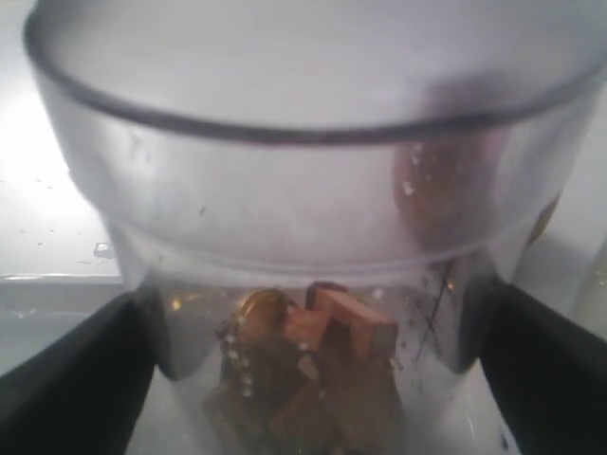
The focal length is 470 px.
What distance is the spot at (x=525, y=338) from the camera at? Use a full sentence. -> In this image, the depth of the spot at (x=525, y=338) is roughly 8 cm.
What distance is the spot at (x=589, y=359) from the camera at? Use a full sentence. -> In this image, the depth of the spot at (x=589, y=359) is roughly 7 cm.
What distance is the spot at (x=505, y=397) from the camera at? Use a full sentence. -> In this image, the depth of the spot at (x=505, y=397) is roughly 8 cm.
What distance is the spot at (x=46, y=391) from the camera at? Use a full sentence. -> In this image, the depth of the spot at (x=46, y=391) is roughly 7 cm.
